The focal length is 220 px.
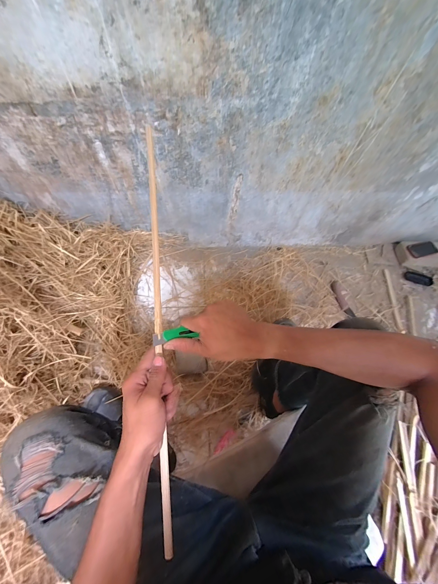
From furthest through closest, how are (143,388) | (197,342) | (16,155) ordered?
1. (16,155)
2. (197,342)
3. (143,388)

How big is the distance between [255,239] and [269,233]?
71 millimetres

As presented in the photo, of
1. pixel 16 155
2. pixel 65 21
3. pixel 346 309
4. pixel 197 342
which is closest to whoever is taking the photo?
pixel 197 342

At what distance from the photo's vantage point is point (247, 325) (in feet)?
1.148

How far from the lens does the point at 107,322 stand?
82.0 cm

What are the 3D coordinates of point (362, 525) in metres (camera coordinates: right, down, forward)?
(0.242, 0.395, 0.377)

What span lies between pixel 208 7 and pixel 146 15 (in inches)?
4.76

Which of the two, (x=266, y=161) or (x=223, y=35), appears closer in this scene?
(x=223, y=35)

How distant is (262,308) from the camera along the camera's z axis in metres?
0.932

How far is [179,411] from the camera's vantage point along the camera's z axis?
0.762m

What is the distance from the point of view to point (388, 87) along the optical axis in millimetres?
565

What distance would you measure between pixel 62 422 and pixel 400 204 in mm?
1257

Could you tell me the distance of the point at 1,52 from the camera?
18.28 inches

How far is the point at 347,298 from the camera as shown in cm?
97.7

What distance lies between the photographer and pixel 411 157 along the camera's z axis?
0.740 metres

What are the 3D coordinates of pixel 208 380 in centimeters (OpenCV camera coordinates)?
(-3.6, 31.1, 78.4)

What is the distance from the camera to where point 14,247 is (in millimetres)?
703

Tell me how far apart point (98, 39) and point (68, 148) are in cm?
28.1

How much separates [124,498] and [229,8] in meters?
0.820

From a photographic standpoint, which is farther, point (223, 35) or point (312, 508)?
point (223, 35)

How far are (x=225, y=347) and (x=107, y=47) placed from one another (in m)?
0.656

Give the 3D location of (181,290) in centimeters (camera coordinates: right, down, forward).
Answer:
(-16.3, -0.8, 98.4)

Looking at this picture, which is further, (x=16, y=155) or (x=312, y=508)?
(x=16, y=155)
